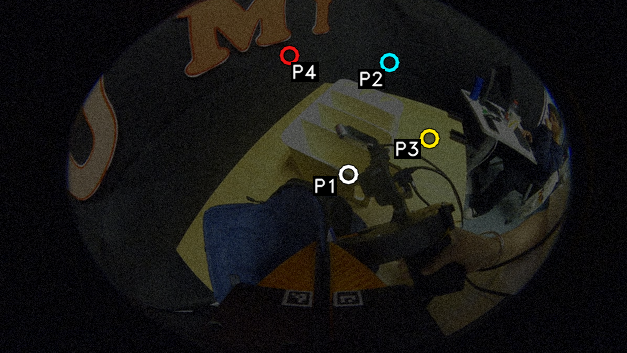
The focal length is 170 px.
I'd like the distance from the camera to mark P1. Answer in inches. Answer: It's roughly 14 inches from the lens.
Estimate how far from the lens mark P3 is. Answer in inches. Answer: Somewhere near 21 inches.
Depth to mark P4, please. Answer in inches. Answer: Maybe 18 inches.
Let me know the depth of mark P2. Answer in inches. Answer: I'd estimate 30 inches.
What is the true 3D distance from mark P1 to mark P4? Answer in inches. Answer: It comes to 22 inches.
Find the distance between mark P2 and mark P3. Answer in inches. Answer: Around 27 inches, point to point.
